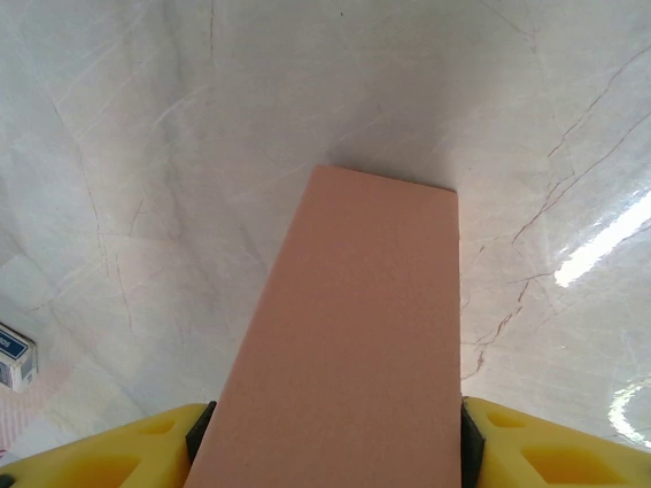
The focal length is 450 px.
Input: Which of these is closer to the viewer: point <215, 374> or the salmon-orange paper box @ <355, 319>?
Output: salmon-orange paper box @ <355, 319>
Input: Depth reading at point <334, 125>, in centimeters?
Output: 12.3
Input: How far away does point <598, 217> sit from the point where this was shot, in centimeters?
Output: 11.5
Input: Find the real distance, not the image one, between point <215, 374> and the salmon-orange paper box @ <355, 319>. (in centimeters)
Output: 17.9
Input: What depth does the camera see point <503, 106> at, in centimeters?
Output: 10.5
Input: How far apart, point to point, are point <642, 172> and point <334, 125>, in centimeters?
Output: 7.5
Input: How far is point <338, 217> from where the picture was taken, in centimeters?
Output: 11.1
Input: Distance of point <28, 46> from camera < 20cm? Write 1 for yes and 0 for no.
Output: 1
